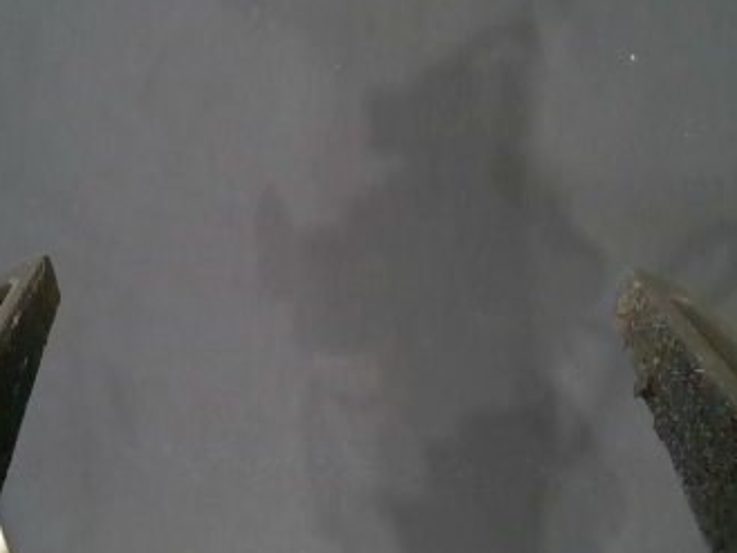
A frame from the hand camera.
Question: Please give distance of pixel 695,448 from pixel 310,545. [cm]
Answer: 26.3

Question: What's the camera depth reading for pixel 310,545 (cm)?
Answer: 33.7

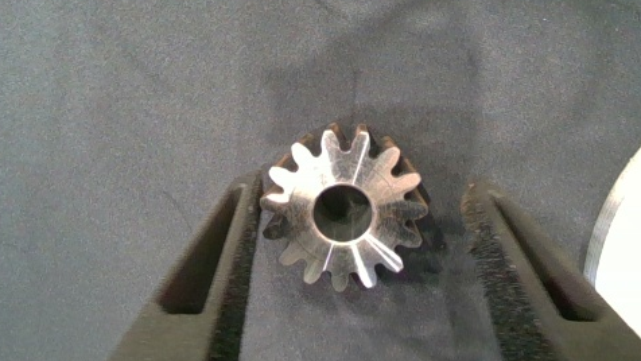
Question: Please give distance of pixel 27,185 from pixel 311,259. [cm]
Answer: 9.8

Question: What's the camera depth reading for pixel 560,49 (cm)?
Answer: 12.0

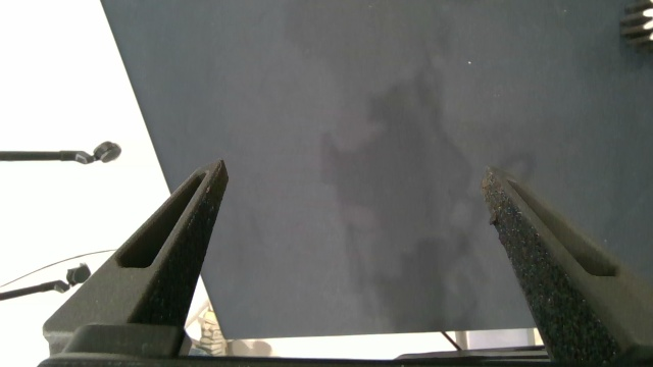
Question: Please give distance of pixel 524,284 from pixel 469,265. [cm]
Answer: 23.5

Question: What's the camera depth reading for pixel 307,95 (cm)?
Answer: 29.9

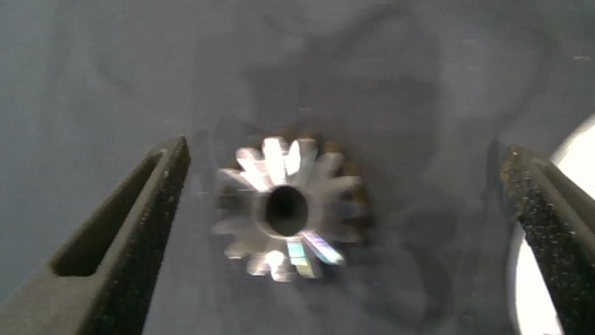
Question: Please give distance of pixel 85,76 from pixel 15,325. [cm]
Answer: 9.5

Question: What's the camera depth reading for pixel 302,240 (cm)?
Answer: 12.2

